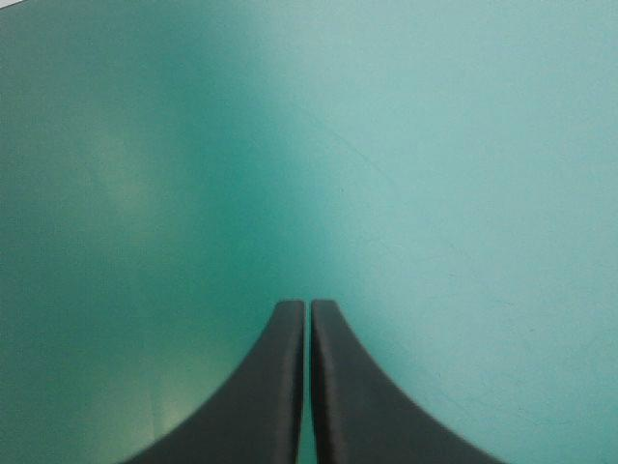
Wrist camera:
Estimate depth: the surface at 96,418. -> 38.4 centimeters
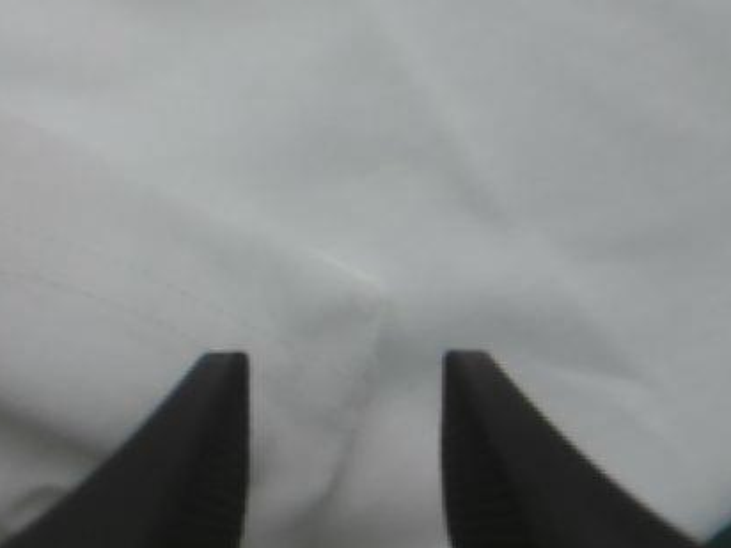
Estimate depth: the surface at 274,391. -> 15.1 centimeters
